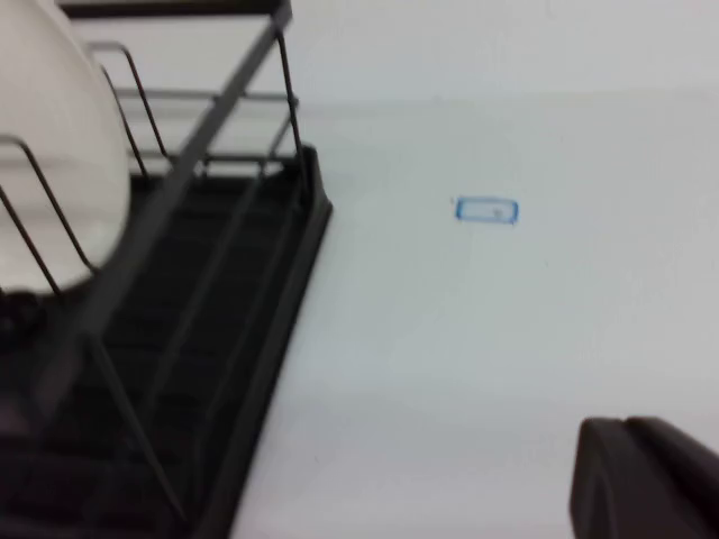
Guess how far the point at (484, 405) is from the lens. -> The camera is 0.335 m from the point at (484, 405).
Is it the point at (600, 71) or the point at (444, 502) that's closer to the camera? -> Closer: the point at (444, 502)
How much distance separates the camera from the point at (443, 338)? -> Approximately 0.368 m.
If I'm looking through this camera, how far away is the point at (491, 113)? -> Its depth is about 0.538 m.
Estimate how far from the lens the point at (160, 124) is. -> Depth: 0.584 m.
